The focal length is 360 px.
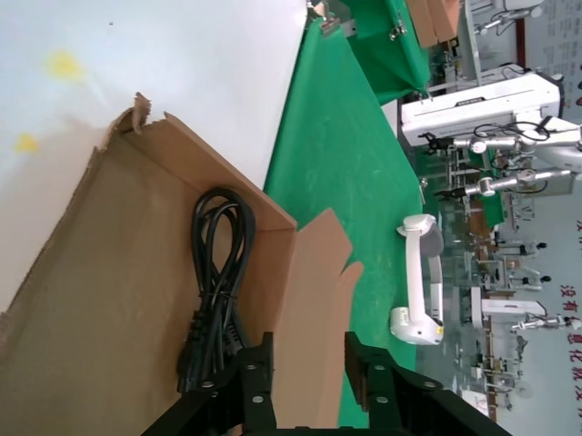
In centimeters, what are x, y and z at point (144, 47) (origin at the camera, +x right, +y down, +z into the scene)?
(-11.8, -13.6, 28.0)

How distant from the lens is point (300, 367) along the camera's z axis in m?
0.404

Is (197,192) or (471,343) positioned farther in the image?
(471,343)

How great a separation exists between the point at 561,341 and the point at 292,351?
6.306m

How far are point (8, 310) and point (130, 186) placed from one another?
0.109 m

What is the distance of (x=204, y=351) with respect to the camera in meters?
0.279

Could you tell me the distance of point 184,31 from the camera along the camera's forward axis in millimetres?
316

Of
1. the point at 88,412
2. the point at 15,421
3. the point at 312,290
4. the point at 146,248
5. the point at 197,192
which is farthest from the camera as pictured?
the point at 312,290

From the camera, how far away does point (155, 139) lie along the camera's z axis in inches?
10.20

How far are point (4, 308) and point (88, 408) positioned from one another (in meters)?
0.087

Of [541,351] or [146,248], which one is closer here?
[146,248]

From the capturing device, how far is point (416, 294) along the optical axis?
686 millimetres

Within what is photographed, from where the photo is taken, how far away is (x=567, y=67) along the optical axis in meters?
4.611

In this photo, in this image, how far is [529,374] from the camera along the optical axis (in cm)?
527.1

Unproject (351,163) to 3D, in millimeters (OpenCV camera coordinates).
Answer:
(104, -98, 630)

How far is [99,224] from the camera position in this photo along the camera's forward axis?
246 mm

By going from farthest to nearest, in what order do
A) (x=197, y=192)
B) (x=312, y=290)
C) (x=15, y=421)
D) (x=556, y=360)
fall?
(x=556, y=360) → (x=312, y=290) → (x=197, y=192) → (x=15, y=421)

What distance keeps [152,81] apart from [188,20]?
80mm

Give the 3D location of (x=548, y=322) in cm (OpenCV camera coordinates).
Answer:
(376.6, 152.5, 517.8)

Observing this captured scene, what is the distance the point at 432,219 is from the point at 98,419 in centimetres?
71.3

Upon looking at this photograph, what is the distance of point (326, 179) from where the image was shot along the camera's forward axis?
538 millimetres

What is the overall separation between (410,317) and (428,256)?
0.231 m

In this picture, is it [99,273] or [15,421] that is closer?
[15,421]
